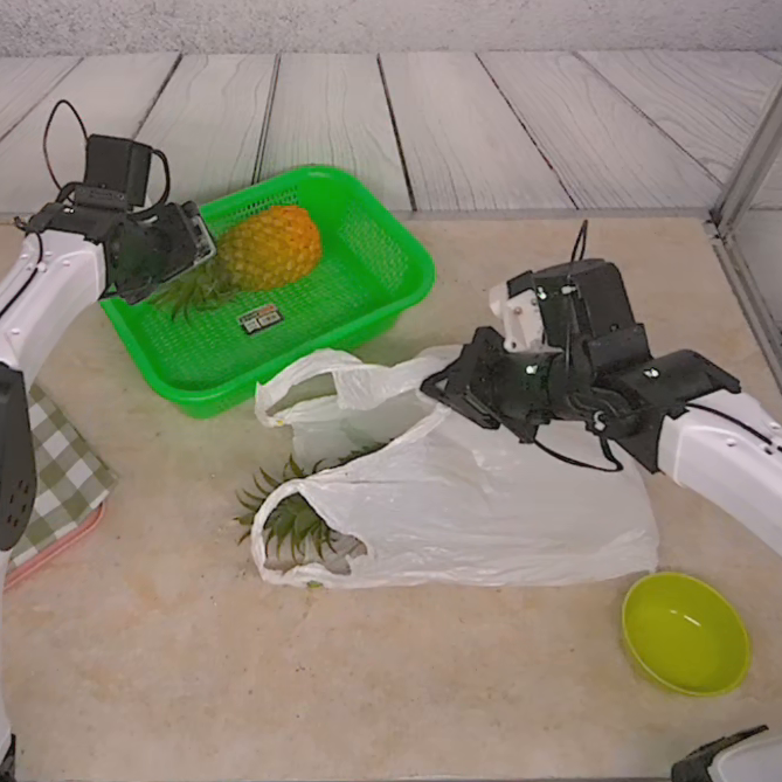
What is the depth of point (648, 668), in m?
0.80
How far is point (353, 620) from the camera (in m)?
0.88
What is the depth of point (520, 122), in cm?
116.1
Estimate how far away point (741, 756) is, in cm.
62.3
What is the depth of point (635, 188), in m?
1.25
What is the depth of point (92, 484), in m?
0.95
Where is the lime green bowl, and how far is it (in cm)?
(684, 635), 85.4 cm
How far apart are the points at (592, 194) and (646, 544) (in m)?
0.56
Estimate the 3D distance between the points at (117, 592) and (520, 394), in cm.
45.8
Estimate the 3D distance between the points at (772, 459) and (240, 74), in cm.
76.3
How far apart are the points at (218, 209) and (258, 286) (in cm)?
11.5
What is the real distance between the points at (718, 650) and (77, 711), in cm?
61.0
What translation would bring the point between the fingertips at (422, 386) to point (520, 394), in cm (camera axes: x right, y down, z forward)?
5.9, -0.7, -11.8
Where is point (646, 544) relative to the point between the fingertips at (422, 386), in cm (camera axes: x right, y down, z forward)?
22.5, 15.8, 2.4
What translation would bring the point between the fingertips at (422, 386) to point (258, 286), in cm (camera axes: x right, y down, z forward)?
-15.8, -9.3, 25.6
